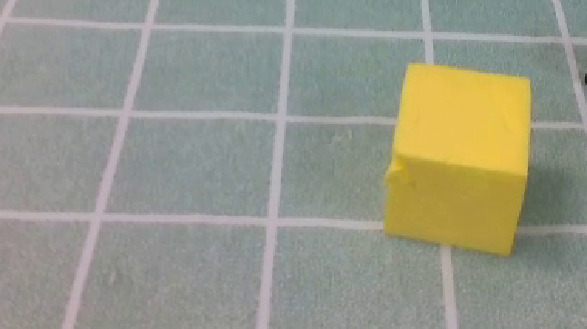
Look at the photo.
> Before I do anything, I need to know how wide the yellow cube is.
0.035 metres
